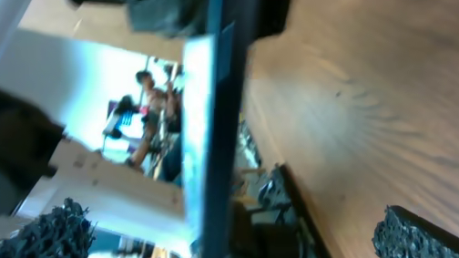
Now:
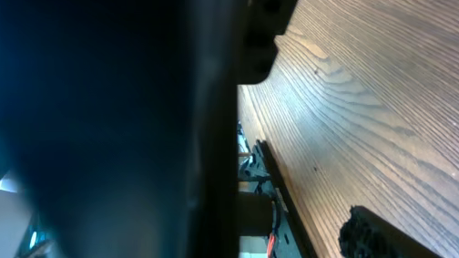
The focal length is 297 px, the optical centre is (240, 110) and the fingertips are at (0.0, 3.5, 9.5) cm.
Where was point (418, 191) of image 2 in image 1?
out of view
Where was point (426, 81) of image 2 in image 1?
out of view
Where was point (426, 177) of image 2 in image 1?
out of view
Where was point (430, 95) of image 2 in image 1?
out of view
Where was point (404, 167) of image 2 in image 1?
[450, 202]
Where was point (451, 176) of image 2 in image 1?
out of view
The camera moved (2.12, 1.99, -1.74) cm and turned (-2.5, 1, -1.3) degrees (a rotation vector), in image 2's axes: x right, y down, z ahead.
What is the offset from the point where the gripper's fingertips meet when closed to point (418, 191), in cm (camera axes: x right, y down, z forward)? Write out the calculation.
Same point in image 1: out of view, so can't triangulate
Estimated depth ≈ 26.7 cm
Right of the camera ≈ 16.2 cm
Down from the camera ≈ 7.4 cm
From the fingertips = (right, down, depth) - fingertips = (16.2, 7.4, 26.7) - (0.0, 3.5, 9.5) = (16.2, 3.9, 17.2) cm
Is that point where the fingertips would close? no
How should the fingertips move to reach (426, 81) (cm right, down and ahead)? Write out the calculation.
Same point in image 1: out of view, so can't triangulate
Estimated depth ≈ 27.9 cm
Right of the camera ≈ 17.7 cm
Down from the camera ≈ -2.8 cm
From the fingertips = (right, down, depth) - fingertips = (17.7, -2.8, 27.9) - (0.0, 3.5, 9.5) = (17.7, -6.3, 18.4) cm
Is that point where the fingertips would close? no
